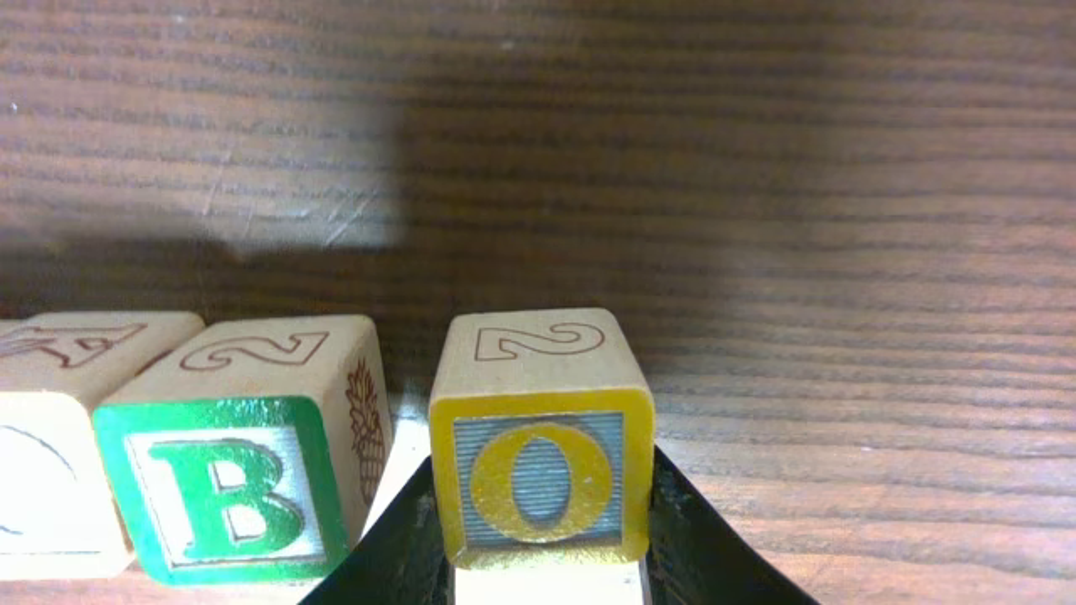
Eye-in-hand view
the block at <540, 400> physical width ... 3.2 cm
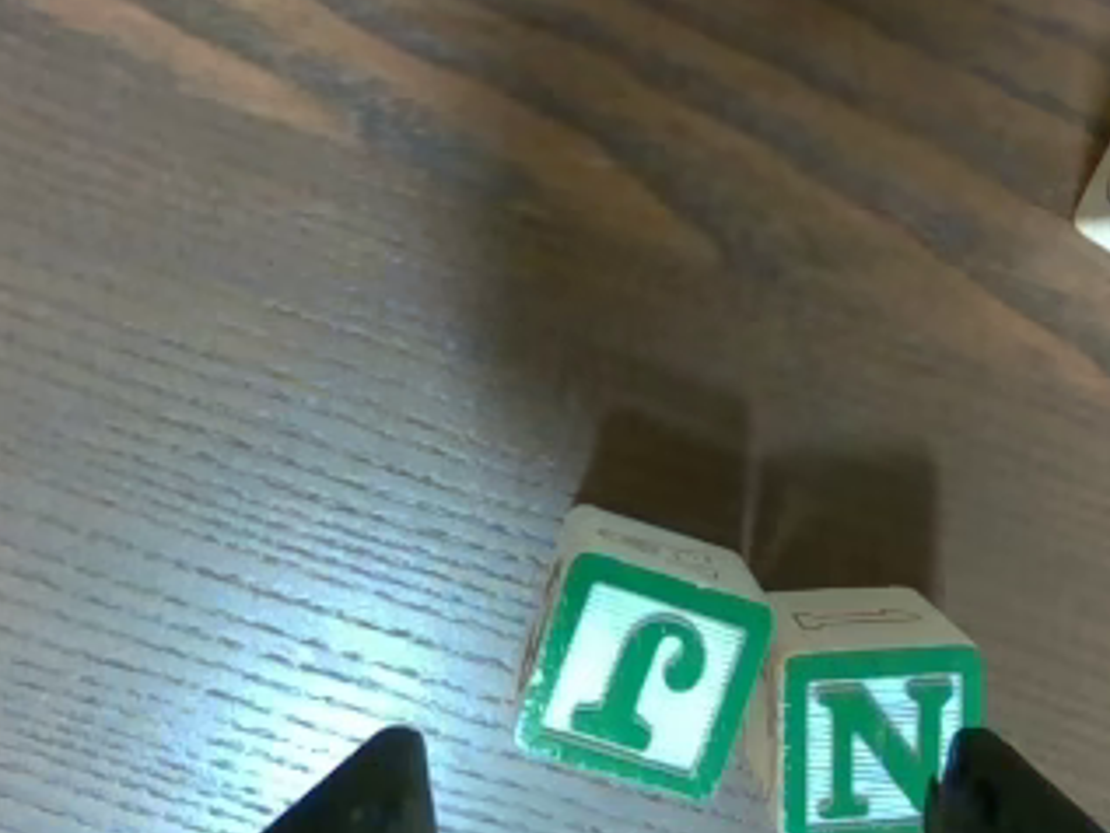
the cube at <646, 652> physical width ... 3.2 cm
